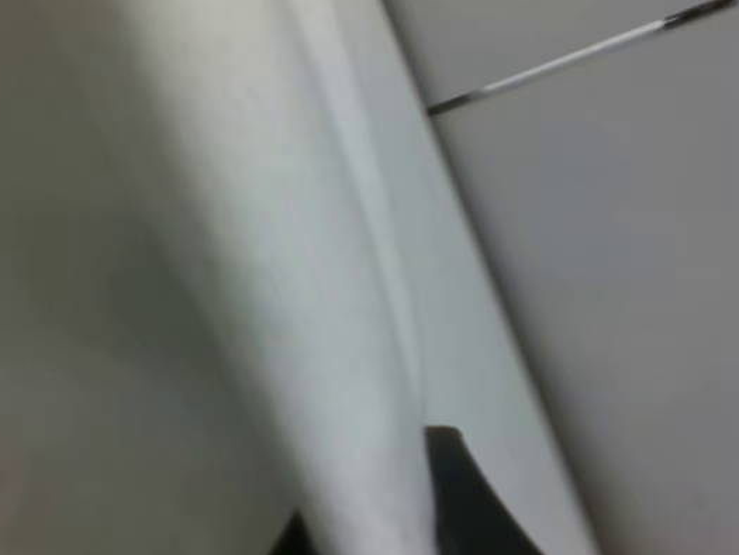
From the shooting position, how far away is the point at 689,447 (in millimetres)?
596

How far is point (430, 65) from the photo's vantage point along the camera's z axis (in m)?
0.591

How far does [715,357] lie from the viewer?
547mm

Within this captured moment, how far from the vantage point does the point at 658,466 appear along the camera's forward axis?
62.8 centimetres

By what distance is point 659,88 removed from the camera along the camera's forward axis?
0.502m

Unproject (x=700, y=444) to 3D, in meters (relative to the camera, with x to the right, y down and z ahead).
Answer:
(0.224, 0.113, 0.587)

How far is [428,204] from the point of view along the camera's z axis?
0.582 meters

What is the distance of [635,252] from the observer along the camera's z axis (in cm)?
55.5

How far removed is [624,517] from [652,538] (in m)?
0.025

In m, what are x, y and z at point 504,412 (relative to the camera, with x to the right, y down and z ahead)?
(0.096, 0.096, 0.611)

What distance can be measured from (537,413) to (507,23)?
0.277 metres

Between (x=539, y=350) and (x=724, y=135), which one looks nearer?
(x=724, y=135)

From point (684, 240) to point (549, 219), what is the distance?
0.302ft

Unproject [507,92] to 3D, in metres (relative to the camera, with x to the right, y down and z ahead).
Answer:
(0.090, -0.120, 0.559)

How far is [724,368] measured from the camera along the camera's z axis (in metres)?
0.547

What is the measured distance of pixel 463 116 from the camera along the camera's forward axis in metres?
0.592

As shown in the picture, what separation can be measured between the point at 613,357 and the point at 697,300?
3.32 inches

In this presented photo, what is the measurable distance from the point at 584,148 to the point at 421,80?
0.419 ft

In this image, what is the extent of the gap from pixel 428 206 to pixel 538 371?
0.159 m
